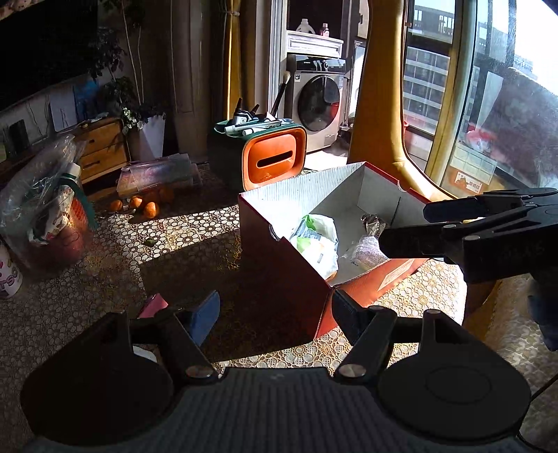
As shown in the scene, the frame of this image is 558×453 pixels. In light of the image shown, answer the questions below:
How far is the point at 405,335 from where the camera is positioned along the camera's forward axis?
8.5 cm

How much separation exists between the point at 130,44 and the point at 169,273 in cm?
165.8

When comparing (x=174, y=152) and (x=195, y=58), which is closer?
(x=195, y=58)

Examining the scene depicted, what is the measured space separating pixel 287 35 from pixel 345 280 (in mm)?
1704

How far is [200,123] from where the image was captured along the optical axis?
1598mm

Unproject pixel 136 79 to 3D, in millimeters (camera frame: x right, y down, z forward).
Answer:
(-917, -1011, 1325)

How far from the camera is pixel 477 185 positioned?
1731 millimetres

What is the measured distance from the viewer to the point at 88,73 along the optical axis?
116.2 cm

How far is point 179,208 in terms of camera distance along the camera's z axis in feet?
1.74

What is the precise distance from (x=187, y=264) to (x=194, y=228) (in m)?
0.09

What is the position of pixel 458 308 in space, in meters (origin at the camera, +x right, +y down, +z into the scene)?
(0.304, 0.127, 0.345)

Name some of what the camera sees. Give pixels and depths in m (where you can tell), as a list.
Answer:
- crumpled wrapper (373, 221): 0.430 m
- orange-and-green organizer (272, 156): 0.532 m
- white-and-green packet (315, 237)
- bag-covered basket (48, 216)
- red cardboard box (279, 272): 0.340 m

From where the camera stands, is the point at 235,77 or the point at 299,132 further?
the point at 235,77

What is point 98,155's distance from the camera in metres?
1.30

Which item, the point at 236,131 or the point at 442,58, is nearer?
the point at 236,131

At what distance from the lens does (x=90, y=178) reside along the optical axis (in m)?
1.32

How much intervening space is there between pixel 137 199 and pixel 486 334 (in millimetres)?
883

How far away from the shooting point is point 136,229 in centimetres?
47.1
